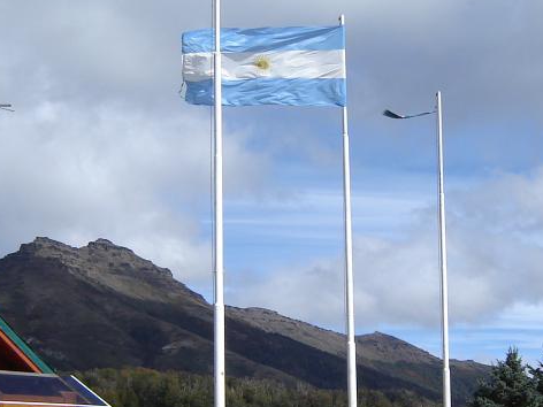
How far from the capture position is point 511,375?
1718 inches

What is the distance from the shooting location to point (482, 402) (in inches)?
1714

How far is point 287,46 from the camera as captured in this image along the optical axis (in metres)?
26.6

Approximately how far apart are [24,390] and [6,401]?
45cm

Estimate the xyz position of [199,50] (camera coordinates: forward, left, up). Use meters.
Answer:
(26.09, 1.61, 3.46)

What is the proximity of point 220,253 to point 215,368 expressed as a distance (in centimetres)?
243

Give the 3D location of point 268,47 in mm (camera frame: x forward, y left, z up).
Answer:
(26419, 57, 3562)

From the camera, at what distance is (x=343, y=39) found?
88.8ft

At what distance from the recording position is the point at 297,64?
87.6ft

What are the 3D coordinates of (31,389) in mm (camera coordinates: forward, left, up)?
(14256, 2986, -2317)

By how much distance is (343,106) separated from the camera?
27.3m

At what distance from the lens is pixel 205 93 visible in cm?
2592

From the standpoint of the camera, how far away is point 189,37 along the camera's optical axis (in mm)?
26080

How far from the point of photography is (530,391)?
43.3 m
